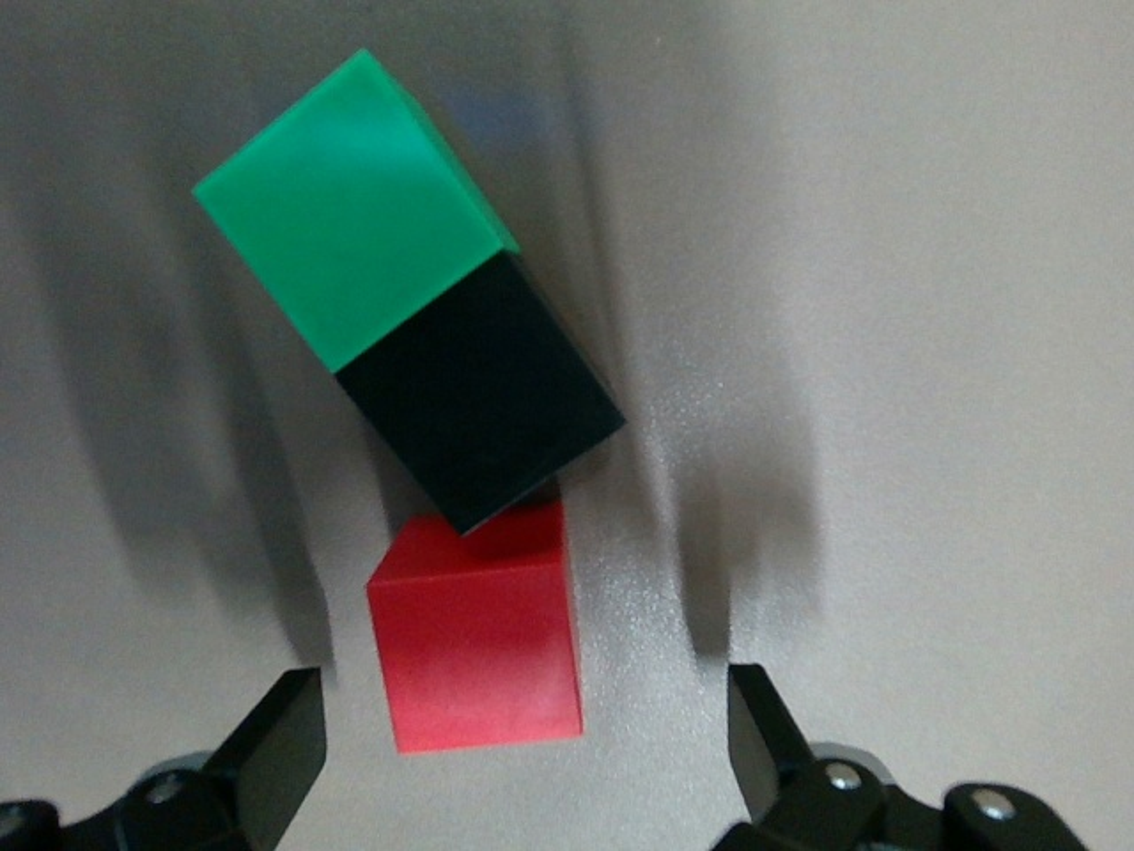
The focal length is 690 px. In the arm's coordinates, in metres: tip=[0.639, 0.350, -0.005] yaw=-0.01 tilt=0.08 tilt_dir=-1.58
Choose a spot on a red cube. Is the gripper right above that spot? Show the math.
Red cube: at (473, 630)
Going straight down, the gripper lands at: (526, 678)
Gap right in the picture ≈ -0.006 m
Gap up in the picture ≈ 0.034 m
Picture right, in the arm's axes = (cos(yaw), sin(yaw)) = (cos(-0.01), sin(-0.01)) = (1.000, -0.010)
Picture up, in the arm's axes = (-sin(yaw), cos(yaw)) = (0.010, 1.000)
Move = gap right × picture right + gap up × picture up = -0.006 × (1.000, -0.010) + 0.034 × (0.010, 1.000) = (-0.006, 0.034) m
New position = tip + move = (0.639, 0.350) + (-0.006, 0.034) = (0.633, 0.384) m
Length of the move = √((-0.006)² + 0.034²) = 0.035 m
Lined up (within 0.02 m)? 0.035 ≥ 0.02, so no
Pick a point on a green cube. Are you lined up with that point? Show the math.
Green cube: at (346, 202)
Going straight down, the gripper lands at: (526, 678)
Gap right in the picture ≈ -0.023 m
Gap up in the picture ≈ 0.104 m
Picture right, in the arm's axes = (cos(yaw), sin(yaw)) = (cos(-0.01), sin(-0.01)) = (1.000, -0.010)
Picture up, in the arm's axes = (-sin(yaw), cos(yaw)) = (0.010, 1.000)
Move = gap right × picture right + gap up × picture up = -0.023 × (1.000, -0.010) + 0.104 × (0.010, 1.000) = (-0.022, 0.104) m
New position = tip + move = (0.639, 0.350) + (-0.022, 0.104) = (0.617, 0.454) m
Length of the move = √((-0.022)² + 0.104²) = 0.106 m
Lined up (within 0.02 m)? 0.106 ≥ 0.02, so no
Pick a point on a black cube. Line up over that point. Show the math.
Black cube: at (481, 399)
Going straight down, the gripper lands at: (526, 678)
Gap right in the picture ≈ -0.004 m
Gap up in the picture ≈ 0.074 m
Picture right, in the arm's axes = (cos(yaw), sin(yaw)) = (cos(-0.01), sin(-0.01)) = (1.000, -0.010)
Picture up, in the arm's axes = (-sin(yaw), cos(yaw)) = (0.010, 1.000)
Move = gap right × picture right + gap up × picture up = -0.004 × (1.000, -0.010) + 0.074 × (0.010, 1.000) = (-0.003, 0.074) m
New position = tip + move = (0.639, 0.350) + (-0.003, 0.074) = (0.636, 0.424) m
Length of the move = √((-0.003)² + 0.074²) = 0.074 m
Lined up before the move (within 0.02 m)? 0.074 ≥ 0.02, so no
